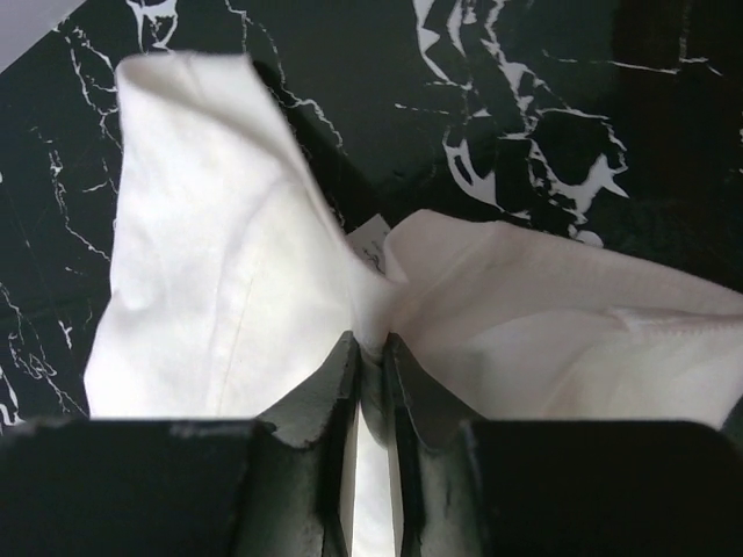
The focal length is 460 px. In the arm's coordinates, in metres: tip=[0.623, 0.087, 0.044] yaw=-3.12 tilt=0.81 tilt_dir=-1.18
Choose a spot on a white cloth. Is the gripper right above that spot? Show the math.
White cloth: pixel (238, 279)
Spot straight below the gripper: (370, 342)
Error right in the image ≈ -0.069 m
Error up in the image ≈ 0.016 m
Image right, in the arm's axes = (cos(yaw), sin(yaw)) = (cos(-3.12), sin(-3.12)) = (-1.000, -0.022)
Image up, in the arm's axes = (-sin(yaw), cos(yaw)) = (0.022, -1.000)
Move = error right × image right + error up × image up = -0.069 × (-1.000, -0.022) + 0.016 × (0.022, -1.000) = (0.069, -0.014) m
Target = tip + move = (0.623, 0.087) + (0.069, -0.014) = (0.692, 0.073) m
Length of the move = √(0.069² + (-0.014)²) = 0.070 m
Lined up (within 0.02 m)? 0.070 ≥ 0.02, so no
